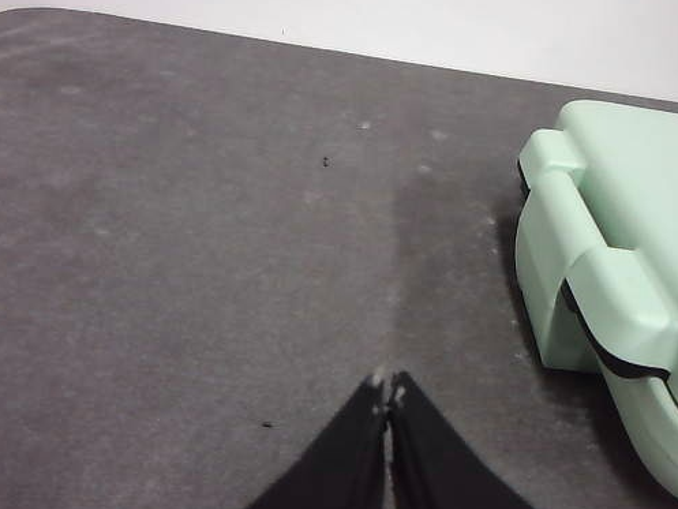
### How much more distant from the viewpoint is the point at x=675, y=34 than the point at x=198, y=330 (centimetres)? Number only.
35.6

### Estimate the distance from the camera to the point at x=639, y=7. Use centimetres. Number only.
64.2

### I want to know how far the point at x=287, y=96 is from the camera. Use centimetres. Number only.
55.6

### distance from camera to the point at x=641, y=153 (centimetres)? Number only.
31.6

